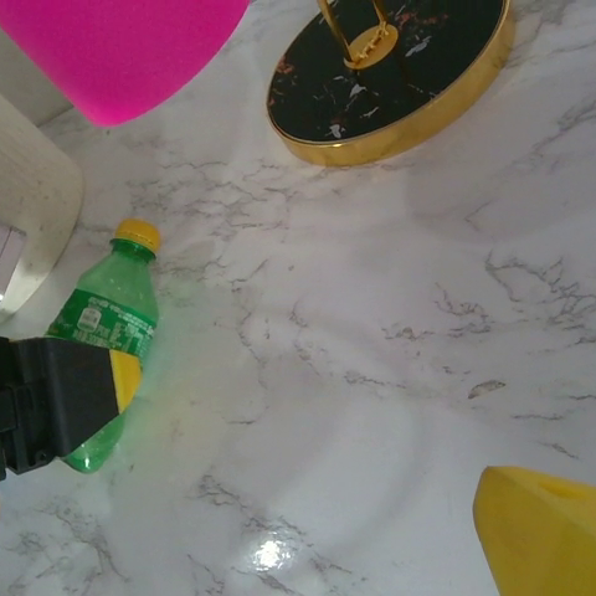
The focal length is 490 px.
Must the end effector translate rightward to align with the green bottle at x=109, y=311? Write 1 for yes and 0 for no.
0
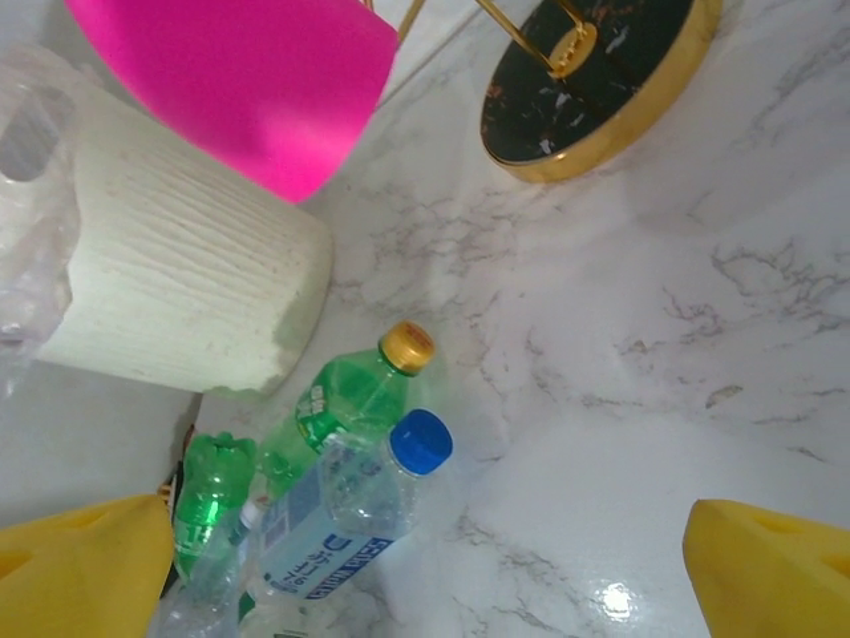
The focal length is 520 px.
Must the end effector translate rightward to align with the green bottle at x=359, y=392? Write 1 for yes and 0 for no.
0
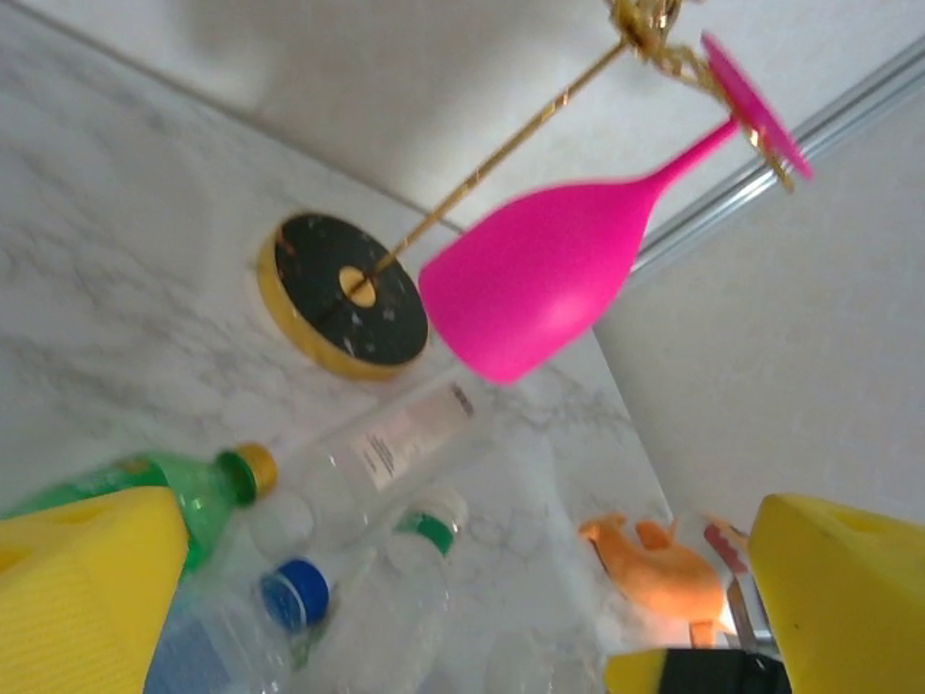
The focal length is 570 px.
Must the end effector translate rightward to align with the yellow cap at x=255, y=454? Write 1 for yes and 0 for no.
0
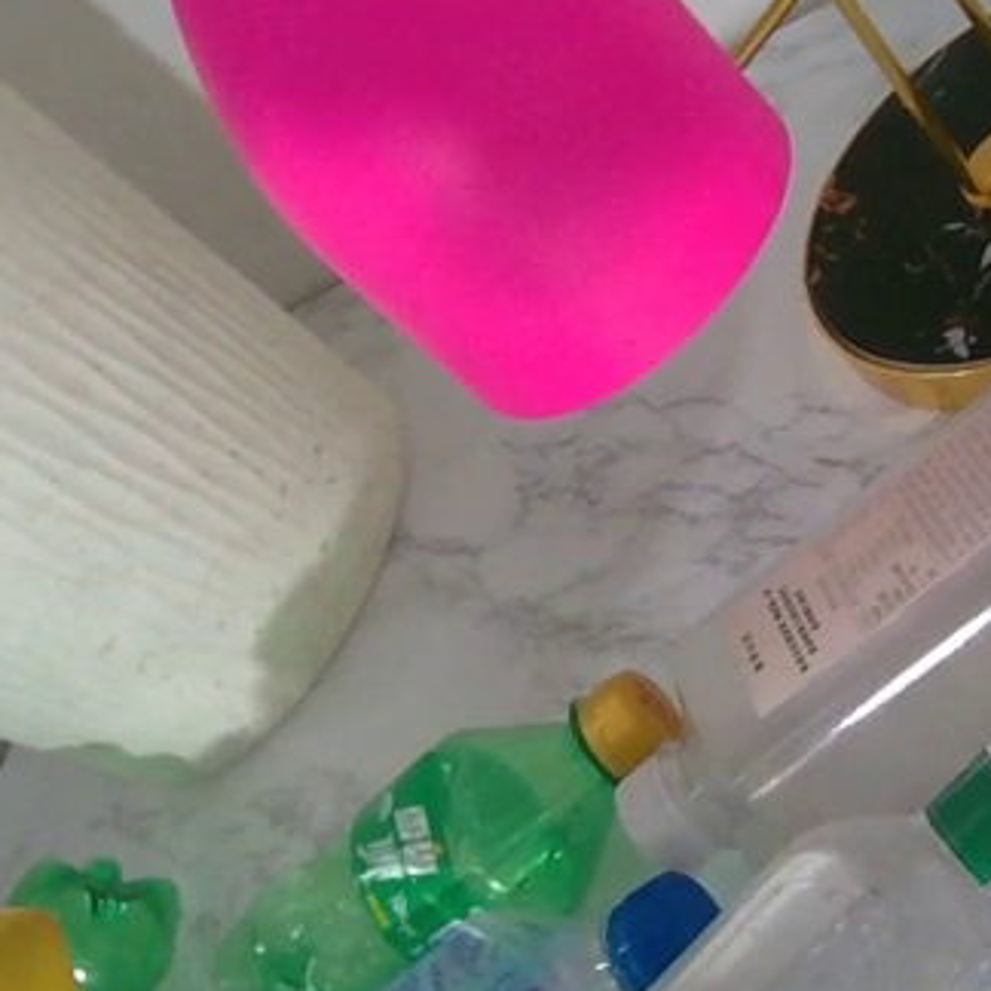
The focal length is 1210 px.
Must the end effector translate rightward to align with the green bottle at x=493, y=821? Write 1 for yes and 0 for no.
0
